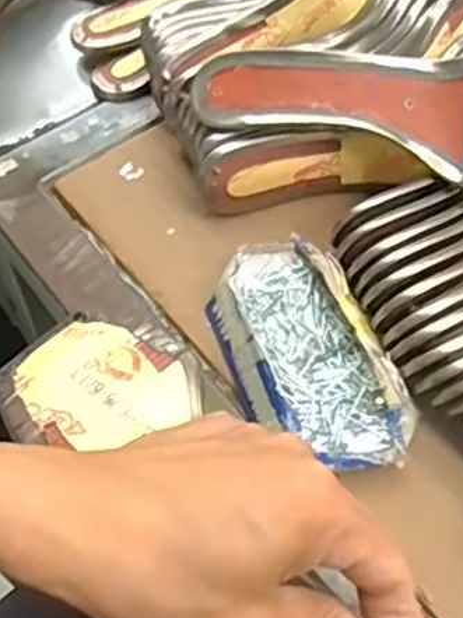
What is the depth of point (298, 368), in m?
0.407
